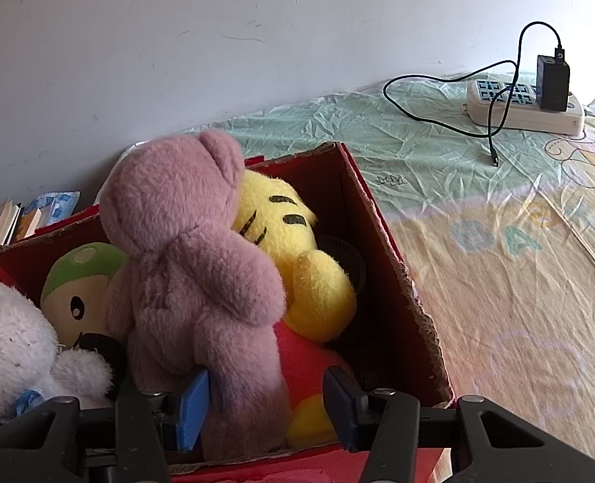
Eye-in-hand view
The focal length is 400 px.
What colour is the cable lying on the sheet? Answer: The cable is black.
Let me know the depth of the yellow striped plush at <301, 271>. Reply in plain English. Answer: From where the picture was taken, the yellow striped plush at <301, 271> is about 7 inches away.
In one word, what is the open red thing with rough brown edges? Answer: Box
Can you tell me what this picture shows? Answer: A gripper reaches toward a red cardboard box of plush toys, with a power strip and a plugged-in charger on a pastel sheet behind it.
Of the wrinkled pastel sheet at <540, 276> and pixel <577, 103>, which lies nearer to the camera? Reply in plain English. Answer: Between the wrinkled pastel sheet at <540, 276> and pixel <577, 103>, the one that comes first in depth is the wrinkled pastel sheet at <540, 276>.
